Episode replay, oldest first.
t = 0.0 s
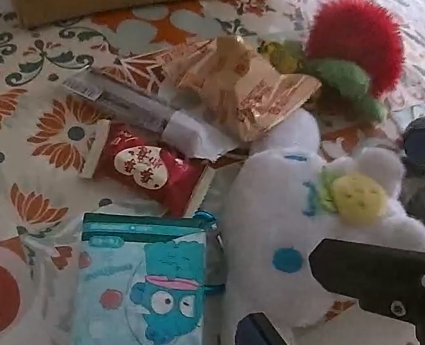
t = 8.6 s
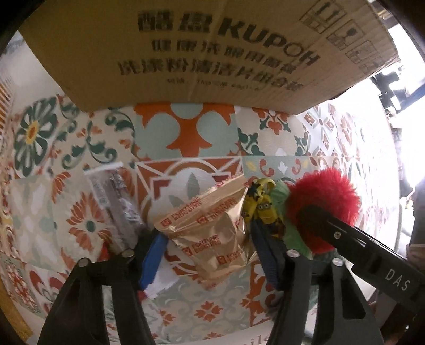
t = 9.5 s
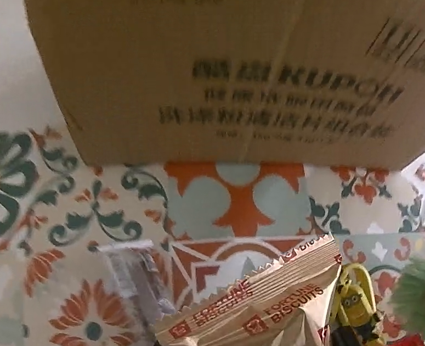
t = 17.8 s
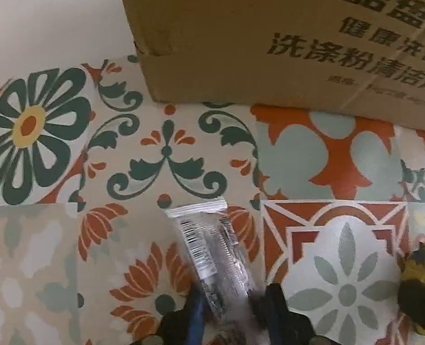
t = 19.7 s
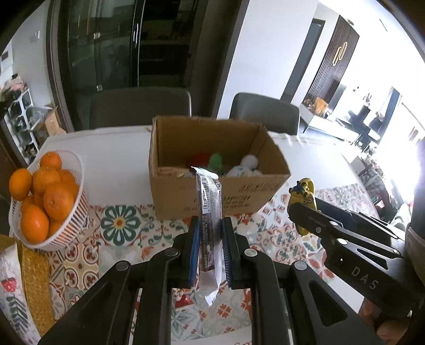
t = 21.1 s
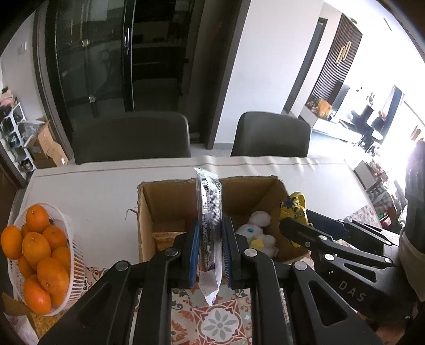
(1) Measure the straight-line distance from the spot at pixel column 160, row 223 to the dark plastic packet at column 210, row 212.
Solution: approx. 0.253 m
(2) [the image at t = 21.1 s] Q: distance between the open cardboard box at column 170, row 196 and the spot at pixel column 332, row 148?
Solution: approx. 2.950 m
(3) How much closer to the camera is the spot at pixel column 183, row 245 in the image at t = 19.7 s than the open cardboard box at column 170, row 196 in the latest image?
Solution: 0.166 m
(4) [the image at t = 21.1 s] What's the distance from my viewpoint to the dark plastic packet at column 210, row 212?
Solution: approx. 0.109 m
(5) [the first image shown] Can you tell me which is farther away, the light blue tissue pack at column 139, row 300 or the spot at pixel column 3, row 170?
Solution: the spot at pixel column 3, row 170
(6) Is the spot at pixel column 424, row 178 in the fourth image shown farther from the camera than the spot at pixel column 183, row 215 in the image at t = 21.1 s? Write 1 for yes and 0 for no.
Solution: 0
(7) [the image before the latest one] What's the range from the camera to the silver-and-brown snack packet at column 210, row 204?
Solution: approx. 0.111 m
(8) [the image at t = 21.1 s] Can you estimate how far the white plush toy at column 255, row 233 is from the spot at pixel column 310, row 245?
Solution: approx. 0.192 m
